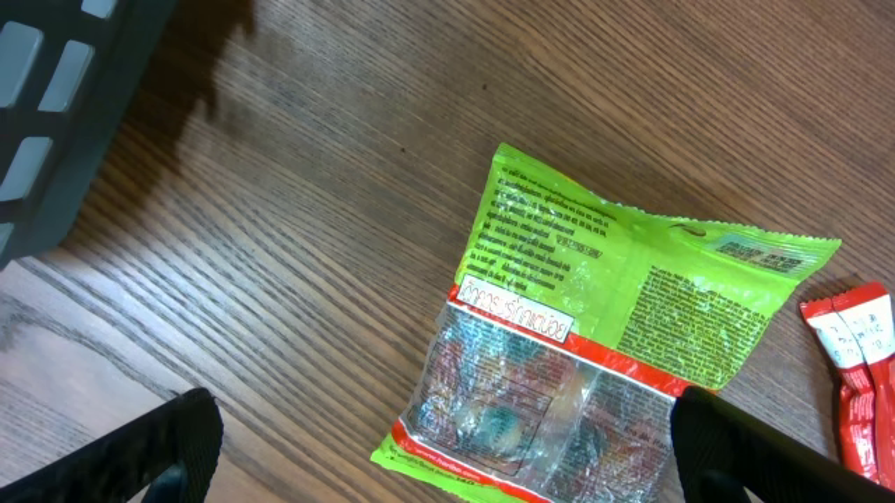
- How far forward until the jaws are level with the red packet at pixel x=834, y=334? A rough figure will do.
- ~10cm.
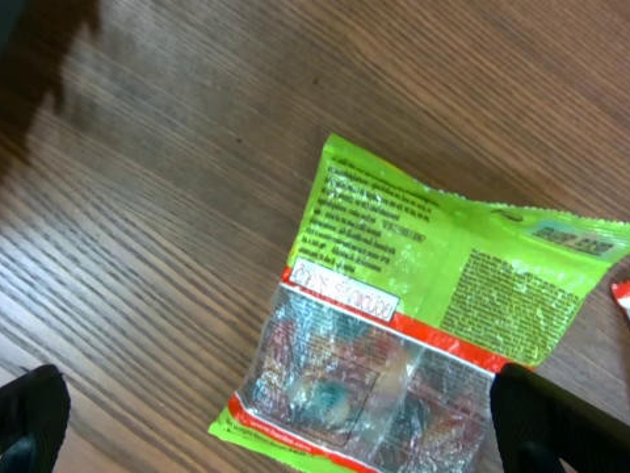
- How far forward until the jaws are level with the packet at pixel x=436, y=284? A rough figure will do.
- ~9cm.
